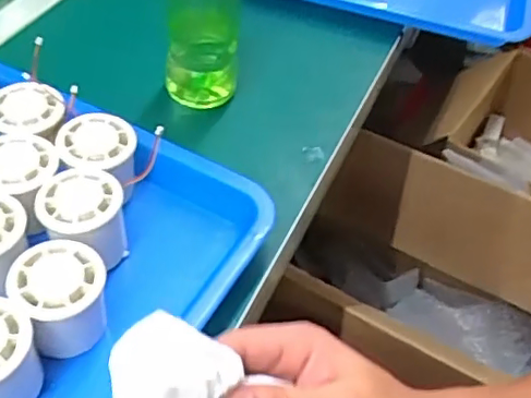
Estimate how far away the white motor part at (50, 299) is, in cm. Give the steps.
Edge pixels: (56, 239), (56, 358)
Physical span ≈ 7.6 cm
Span in pixels = 358 − 239 = 119 px
Focal length ≈ 640 px
Distance from the camera = focal length × physical span / span in pixels = 640 × 7.6 / 119 = 40.9 cm
